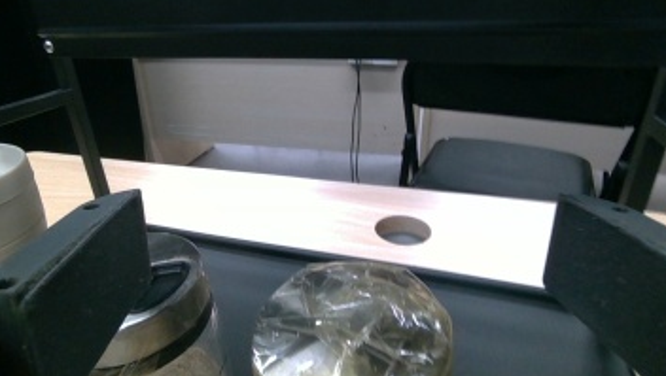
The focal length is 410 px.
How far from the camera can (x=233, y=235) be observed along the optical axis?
0.410 meters

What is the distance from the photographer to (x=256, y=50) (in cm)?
24.7

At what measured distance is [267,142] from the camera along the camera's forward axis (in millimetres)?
1744

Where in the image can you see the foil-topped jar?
(349,337)

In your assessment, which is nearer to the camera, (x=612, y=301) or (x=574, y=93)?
(x=612, y=301)

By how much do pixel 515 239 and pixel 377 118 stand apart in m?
1.219

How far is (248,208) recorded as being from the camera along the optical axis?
466mm

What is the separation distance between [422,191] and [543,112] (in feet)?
1.691

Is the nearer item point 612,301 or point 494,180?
point 612,301

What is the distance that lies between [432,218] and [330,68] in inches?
47.48

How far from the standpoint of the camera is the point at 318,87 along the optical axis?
5.206 ft

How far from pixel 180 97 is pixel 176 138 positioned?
8.00 inches

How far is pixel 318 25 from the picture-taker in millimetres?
230

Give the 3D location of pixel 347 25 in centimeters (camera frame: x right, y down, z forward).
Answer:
(0.8, -8.9, 22.6)

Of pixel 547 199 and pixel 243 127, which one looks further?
pixel 243 127

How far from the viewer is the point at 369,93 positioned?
1.547 meters

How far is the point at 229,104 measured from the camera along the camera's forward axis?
1.714m

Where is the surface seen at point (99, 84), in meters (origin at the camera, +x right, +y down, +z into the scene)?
(-0.773, -0.344, 1.307)
